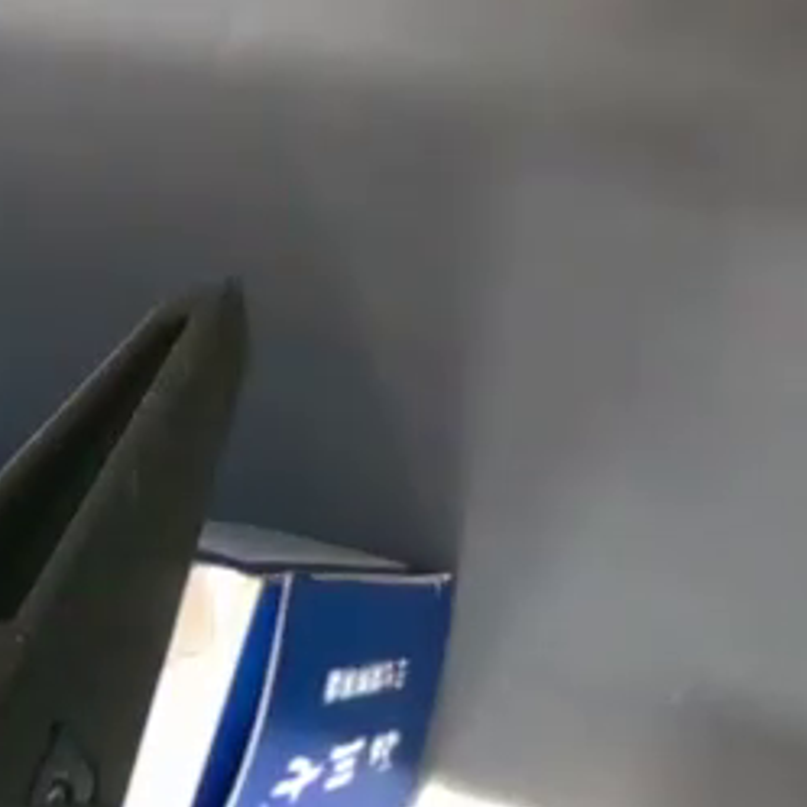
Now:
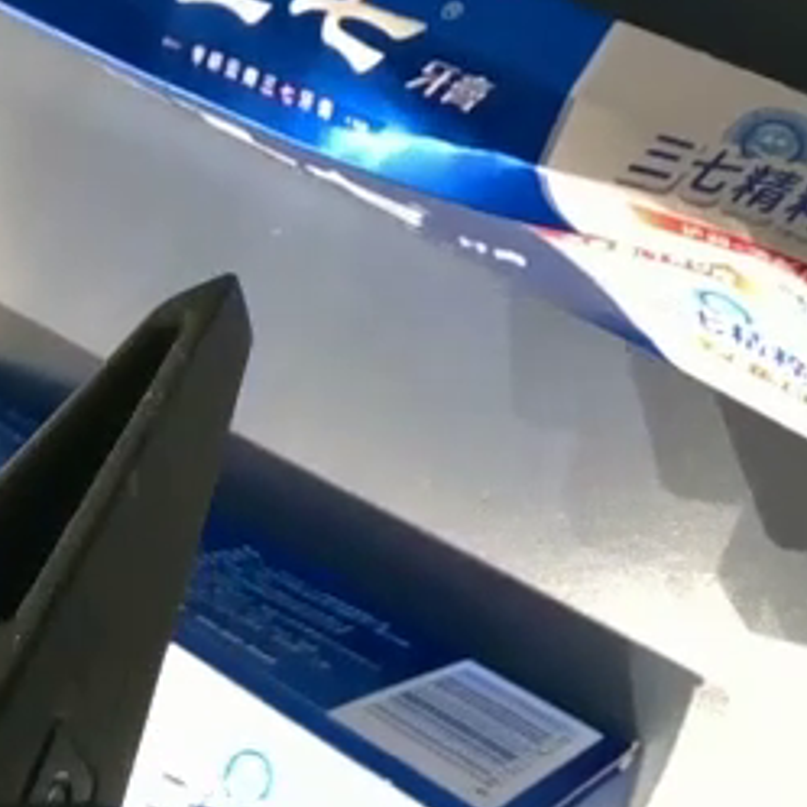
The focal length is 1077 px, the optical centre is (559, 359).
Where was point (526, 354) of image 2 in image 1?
out of view
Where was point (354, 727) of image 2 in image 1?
out of view
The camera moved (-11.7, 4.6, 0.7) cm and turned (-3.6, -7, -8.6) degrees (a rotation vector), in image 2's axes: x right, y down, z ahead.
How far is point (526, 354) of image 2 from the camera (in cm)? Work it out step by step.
Match in image 1: out of view, so can't triangulate
Depth ≈ 22.2 cm
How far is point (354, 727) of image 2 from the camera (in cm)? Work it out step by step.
Match in image 1: out of view, so can't triangulate
Depth ≈ 16.6 cm
